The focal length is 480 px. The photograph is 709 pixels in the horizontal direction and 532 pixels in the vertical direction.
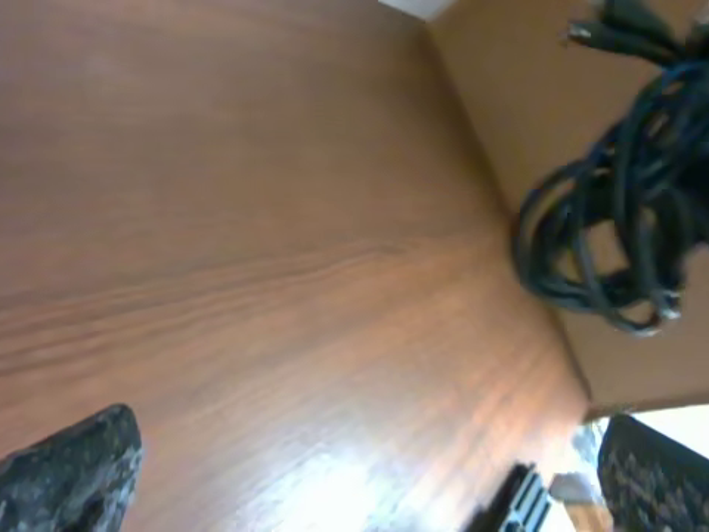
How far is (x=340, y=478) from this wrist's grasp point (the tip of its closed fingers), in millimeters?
353

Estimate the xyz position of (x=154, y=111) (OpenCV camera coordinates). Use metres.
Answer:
(-0.169, -0.131, 0.415)

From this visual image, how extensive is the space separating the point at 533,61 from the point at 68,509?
95.6cm

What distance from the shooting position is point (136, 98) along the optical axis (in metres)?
0.408

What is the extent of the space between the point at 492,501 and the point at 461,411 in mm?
108

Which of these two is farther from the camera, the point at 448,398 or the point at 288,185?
the point at 448,398

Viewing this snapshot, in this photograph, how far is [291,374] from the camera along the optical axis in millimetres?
417

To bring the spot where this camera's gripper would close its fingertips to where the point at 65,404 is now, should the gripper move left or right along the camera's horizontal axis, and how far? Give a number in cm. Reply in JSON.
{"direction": "left", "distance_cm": 17.7}

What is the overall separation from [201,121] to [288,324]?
0.662 ft

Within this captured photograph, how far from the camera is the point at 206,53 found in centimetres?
48.3

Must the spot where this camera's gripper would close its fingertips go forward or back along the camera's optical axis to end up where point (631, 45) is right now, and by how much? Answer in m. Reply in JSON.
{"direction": "forward", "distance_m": 0.088}

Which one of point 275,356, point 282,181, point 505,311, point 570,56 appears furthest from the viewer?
point 570,56

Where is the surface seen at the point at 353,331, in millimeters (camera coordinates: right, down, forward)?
(0, 67, 491)

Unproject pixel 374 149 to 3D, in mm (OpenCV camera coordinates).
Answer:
(27, -155, 641)

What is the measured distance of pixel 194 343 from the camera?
0.366 metres

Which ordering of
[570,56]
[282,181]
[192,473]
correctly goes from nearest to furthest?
[192,473] < [282,181] < [570,56]

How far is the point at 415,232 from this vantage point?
2.099 ft

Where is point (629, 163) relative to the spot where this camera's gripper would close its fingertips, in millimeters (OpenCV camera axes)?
(96, -71, 73)

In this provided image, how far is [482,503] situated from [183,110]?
0.518 metres

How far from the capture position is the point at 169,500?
31.5 centimetres

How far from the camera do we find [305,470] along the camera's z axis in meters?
0.393

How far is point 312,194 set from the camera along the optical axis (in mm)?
521

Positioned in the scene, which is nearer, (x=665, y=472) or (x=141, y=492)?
(x=665, y=472)

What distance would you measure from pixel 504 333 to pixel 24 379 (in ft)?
1.986

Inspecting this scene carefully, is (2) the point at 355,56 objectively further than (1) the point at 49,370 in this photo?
Yes

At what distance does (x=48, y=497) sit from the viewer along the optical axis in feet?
0.229

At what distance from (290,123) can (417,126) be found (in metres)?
0.286
